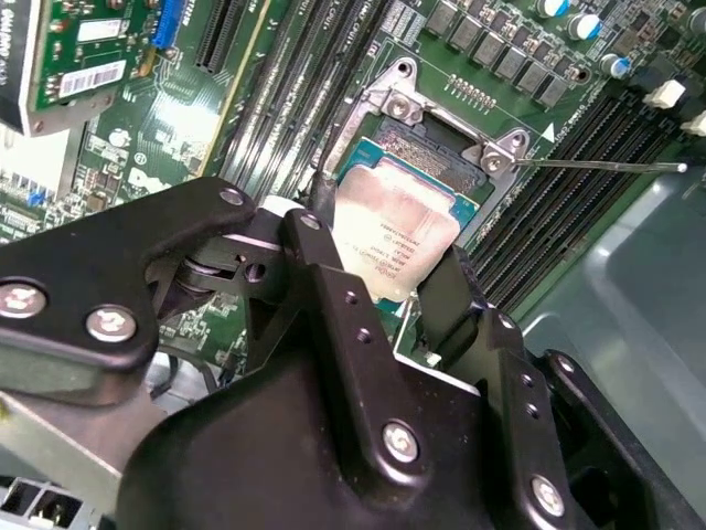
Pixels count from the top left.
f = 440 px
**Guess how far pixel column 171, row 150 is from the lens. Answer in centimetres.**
Its depth is about 19.1cm.

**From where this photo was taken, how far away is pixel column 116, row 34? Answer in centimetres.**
I'd say 13.3cm.

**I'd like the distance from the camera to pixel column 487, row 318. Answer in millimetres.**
Roughly 124mm.

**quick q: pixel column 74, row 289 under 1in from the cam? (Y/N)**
N

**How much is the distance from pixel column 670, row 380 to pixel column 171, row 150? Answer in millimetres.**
Straight line: 213mm.

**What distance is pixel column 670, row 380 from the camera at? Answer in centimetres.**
Its depth is about 14.8cm.

